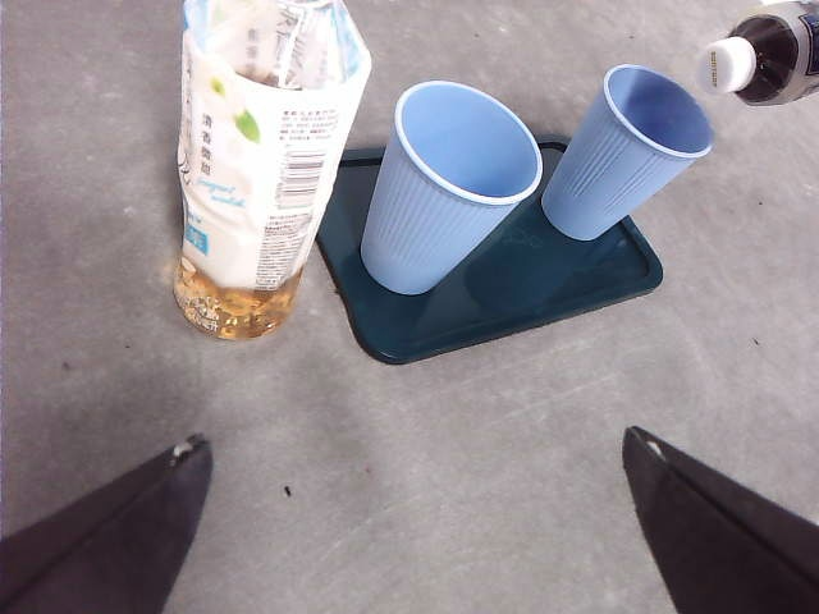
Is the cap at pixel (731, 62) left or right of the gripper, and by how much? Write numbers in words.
eight inches to the right
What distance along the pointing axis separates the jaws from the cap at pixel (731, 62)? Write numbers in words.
thirteen inches
